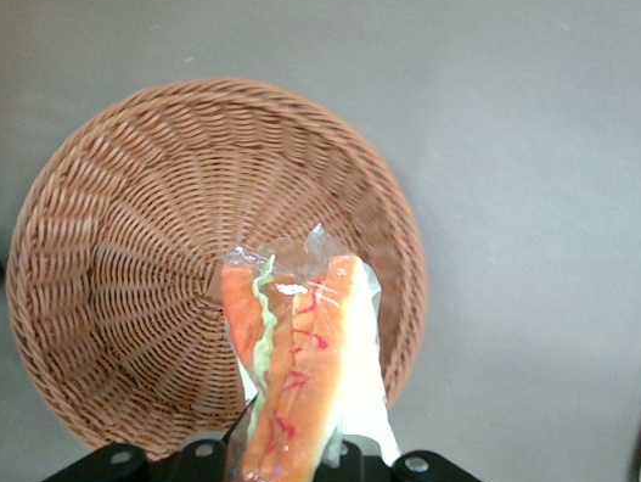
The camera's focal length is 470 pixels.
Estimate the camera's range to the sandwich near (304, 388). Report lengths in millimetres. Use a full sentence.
The camera is separated from the sandwich near (304, 388) by 122 mm.
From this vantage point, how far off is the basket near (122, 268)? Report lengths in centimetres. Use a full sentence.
The basket near (122, 268) is at a depth of 36.7 cm.
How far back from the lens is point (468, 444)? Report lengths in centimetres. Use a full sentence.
From the viewpoint of this photo, point (468, 444) is 39.4 cm away.
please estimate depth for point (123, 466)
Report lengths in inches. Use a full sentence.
The depth of point (123, 466) is 4.1 in.
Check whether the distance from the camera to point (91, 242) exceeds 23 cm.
yes
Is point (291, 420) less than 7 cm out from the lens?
no
